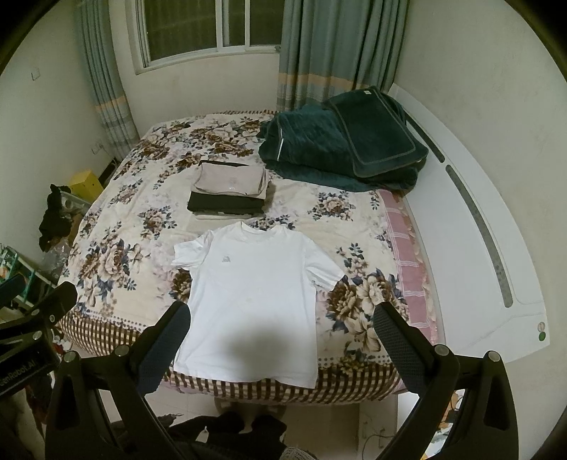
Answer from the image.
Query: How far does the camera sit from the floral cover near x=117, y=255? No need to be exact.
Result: 76 centimeters
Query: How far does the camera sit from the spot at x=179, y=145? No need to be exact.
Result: 120 centimeters
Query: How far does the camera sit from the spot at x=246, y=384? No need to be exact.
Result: 53 centimeters
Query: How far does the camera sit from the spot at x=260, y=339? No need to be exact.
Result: 62 centimeters
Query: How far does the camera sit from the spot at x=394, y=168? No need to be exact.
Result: 88 centimeters
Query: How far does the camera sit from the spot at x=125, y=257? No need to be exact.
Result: 76 centimeters
